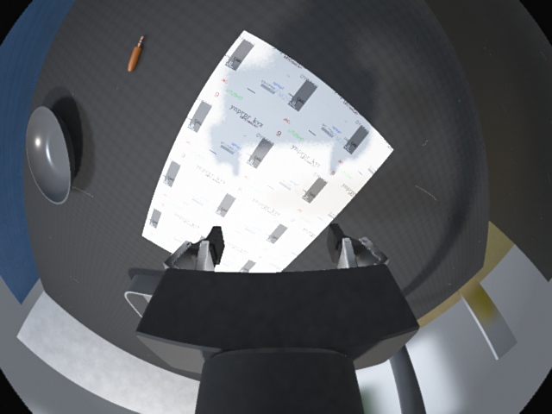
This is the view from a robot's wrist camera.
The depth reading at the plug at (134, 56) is 12.9 centimeters.
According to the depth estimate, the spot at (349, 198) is 23.4 centimeters from the camera.
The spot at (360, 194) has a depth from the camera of 23.1 centimeters.
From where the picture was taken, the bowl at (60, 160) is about 17.5 centimeters away.
